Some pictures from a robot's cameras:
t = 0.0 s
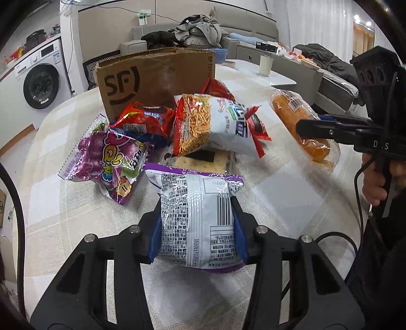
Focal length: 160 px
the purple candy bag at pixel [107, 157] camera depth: 7.7 inches
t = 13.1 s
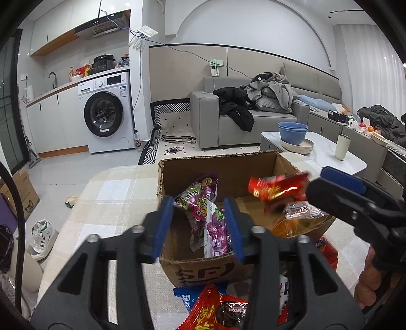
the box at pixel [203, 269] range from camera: 4.9 inches
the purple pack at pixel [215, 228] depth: 8.2 inches
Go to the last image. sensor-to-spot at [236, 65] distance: 86.2 inches
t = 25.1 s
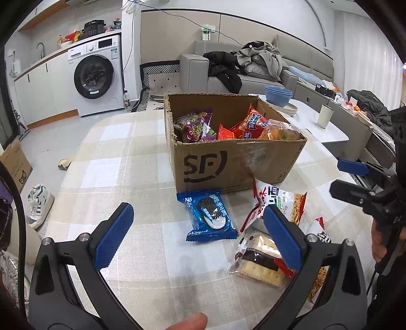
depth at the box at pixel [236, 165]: 9.4 inches
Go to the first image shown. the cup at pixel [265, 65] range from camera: 36.6 inches
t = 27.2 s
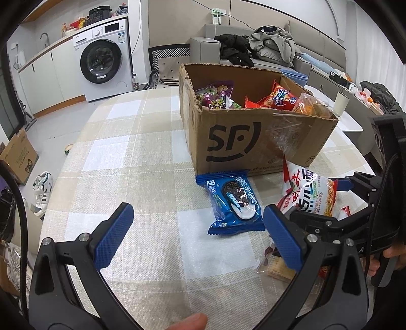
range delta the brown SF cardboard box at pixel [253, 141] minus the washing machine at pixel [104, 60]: -49.9 inches
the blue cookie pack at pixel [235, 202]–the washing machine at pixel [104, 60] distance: 87.8 inches
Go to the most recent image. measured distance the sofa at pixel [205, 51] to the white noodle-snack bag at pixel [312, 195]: 68.7 inches
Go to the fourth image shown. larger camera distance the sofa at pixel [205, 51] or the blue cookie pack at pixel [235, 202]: the sofa
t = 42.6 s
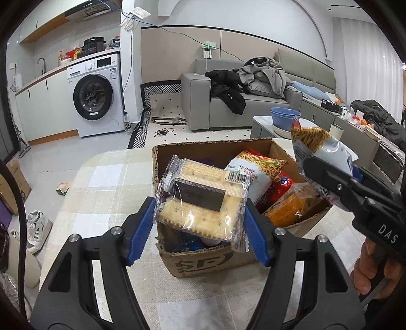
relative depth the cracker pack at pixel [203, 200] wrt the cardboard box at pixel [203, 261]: -0.8 inches
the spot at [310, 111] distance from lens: 54.7 inches
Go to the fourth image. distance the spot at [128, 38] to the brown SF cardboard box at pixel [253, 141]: 80.5 inches
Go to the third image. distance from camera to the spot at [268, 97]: 36.5 inches
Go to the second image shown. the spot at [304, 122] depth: 68.5 inches
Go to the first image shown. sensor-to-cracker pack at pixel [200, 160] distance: 8.5 inches
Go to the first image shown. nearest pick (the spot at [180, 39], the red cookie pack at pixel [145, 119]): the red cookie pack at pixel [145, 119]
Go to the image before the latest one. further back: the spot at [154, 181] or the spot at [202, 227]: the spot at [154, 181]
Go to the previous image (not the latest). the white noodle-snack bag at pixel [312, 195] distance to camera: 6.1 inches
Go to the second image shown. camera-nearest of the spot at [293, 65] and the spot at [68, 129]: the spot at [68, 129]
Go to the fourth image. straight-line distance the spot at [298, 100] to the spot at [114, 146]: 13.8 inches
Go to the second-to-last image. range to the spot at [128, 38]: 51.8 inches
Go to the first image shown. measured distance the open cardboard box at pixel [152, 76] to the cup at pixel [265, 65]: 41.6 inches
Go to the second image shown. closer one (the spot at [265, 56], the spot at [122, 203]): the spot at [122, 203]
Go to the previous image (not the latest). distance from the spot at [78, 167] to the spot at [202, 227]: 10.5 inches
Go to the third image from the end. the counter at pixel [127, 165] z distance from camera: 13.3 inches
